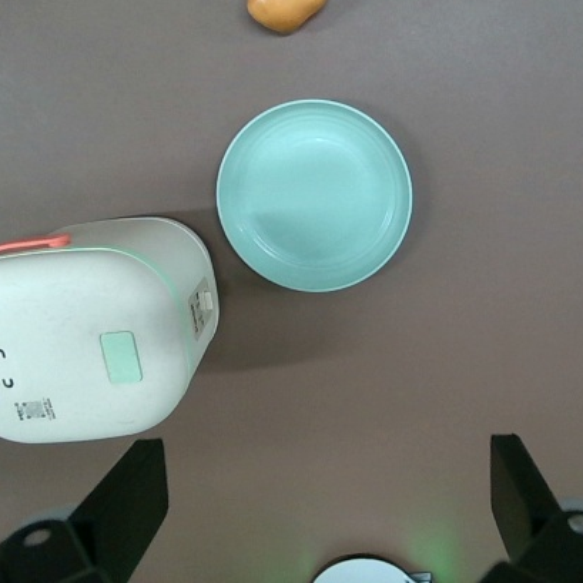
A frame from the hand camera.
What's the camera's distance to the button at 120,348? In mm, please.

About 427 millimeters

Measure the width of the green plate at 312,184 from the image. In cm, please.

About 19.9 centimeters

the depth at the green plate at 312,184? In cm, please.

About 57.7 centimeters

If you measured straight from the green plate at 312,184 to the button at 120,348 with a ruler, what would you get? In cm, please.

About 24.8 centimeters

